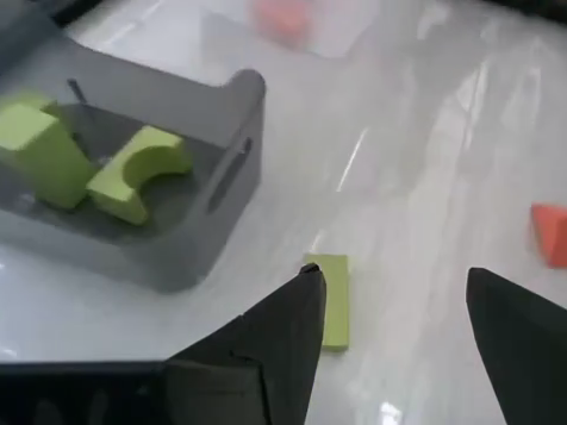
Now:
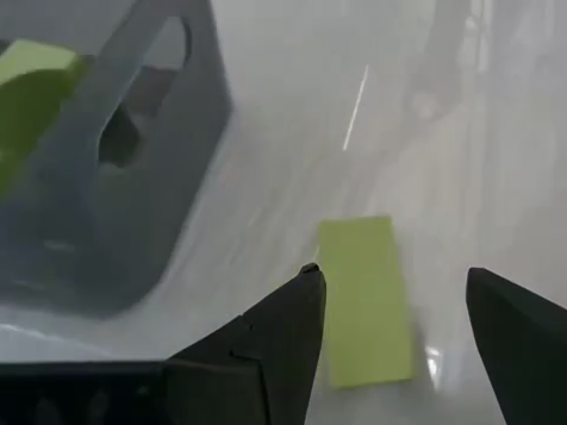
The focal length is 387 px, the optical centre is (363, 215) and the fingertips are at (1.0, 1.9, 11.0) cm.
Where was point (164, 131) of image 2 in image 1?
[232, 190]
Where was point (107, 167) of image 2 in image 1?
[205, 214]
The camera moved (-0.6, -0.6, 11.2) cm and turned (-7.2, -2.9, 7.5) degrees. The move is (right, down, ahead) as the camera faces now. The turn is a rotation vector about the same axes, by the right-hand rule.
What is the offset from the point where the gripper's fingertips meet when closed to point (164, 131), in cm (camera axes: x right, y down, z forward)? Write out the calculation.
Match in image 1: (232, 190)
Lens distortion: small
Without the rotation = (232, 190) rotated by (7.2, 2.9, -7.5) degrees = (247, 158)
Shift in x = 247 - 164 = 83 px
Pixels from centre = 247 - 363 = -116 px
Depth = (focal length * move right - pixels from centre * move ahead) / shift = (387 * (-0.6) - (-116) * 11.2) / 83 = (-232.2 - (-1299.2)) / 83 = 1067 / 83 = 12.9 cm
Right of the camera = (x - centre x) * depth / focal length = (164 - 363) * 12.9 / 387 = -6.6 cm
Down from the camera = (y - centre y) * depth / focal length = (131 - 215) * 12.9 / 387 = -2.8 cm
From the fingertips = (right, down, depth) - fingertips = (-6.6, -2.8, 12.9) - (1.0, 1.9, 11.0) = (-7.6, -4.7, 1.9) cm
If I closed now, would that point be between the fingertips? no
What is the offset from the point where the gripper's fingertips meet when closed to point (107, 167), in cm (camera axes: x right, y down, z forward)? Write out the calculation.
Match in image 1: (205, 214)
Lens distortion: small
Without the rotation = (205, 214) rotated by (7.2, 2.9, -7.5) degrees = (225, 185)
Shift in x = 225 - 107 = 118 px
Pixels from centre = 225 - 363 = -138 px
Depth = (focal length * move right - pixels from centre * move ahead) / shift = (387 * (-0.6) - (-138) * 11.2) / 118 = (-232.2 - (-1545.6)) / 118 = 1313.4 / 118 = 11.1 cm
Right of the camera = (x - centre x) * depth / focal length = (107 - 363) * 11.1 / 387 = -7.3 cm
Down from the camera = (y - centre y) * depth / focal length = (167 - 215) * 11.1 / 387 = -1.4 cm
From the fingertips = (right, down, depth) - fingertips = (-7.3, -1.4, 11.1) - (1.0, 1.9, 11.0) = (-8.3, -3.3, 0.1) cm
If I closed now, would that point be between the fingertips? no
